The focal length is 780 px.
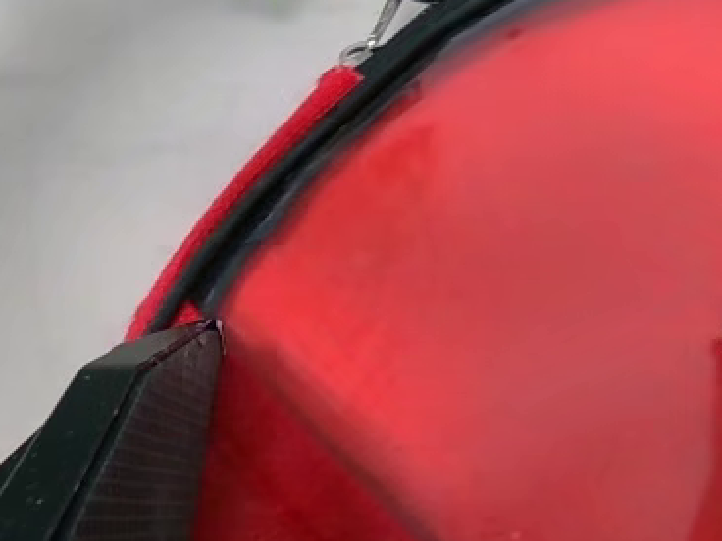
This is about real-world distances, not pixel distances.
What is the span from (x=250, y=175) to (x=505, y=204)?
39 millimetres

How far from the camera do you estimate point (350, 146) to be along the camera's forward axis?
4.81 inches

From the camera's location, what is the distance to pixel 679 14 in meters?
0.129

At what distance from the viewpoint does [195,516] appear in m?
0.095

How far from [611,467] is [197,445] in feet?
0.165

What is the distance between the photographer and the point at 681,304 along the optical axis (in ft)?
0.340

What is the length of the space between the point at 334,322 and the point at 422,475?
0.025 metres

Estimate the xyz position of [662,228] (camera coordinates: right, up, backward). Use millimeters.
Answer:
(43, 6, -109)

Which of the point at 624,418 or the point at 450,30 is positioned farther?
the point at 450,30

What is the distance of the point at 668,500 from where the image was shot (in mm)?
91

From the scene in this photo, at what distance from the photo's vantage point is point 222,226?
0.115 metres

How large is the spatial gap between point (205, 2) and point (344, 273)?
11.4 cm

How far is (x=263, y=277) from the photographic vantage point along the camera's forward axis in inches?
4.43

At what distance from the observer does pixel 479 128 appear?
0.397 feet

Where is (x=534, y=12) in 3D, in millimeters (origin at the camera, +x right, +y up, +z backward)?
(30, 45, -133)

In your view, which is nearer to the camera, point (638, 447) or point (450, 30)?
point (638, 447)
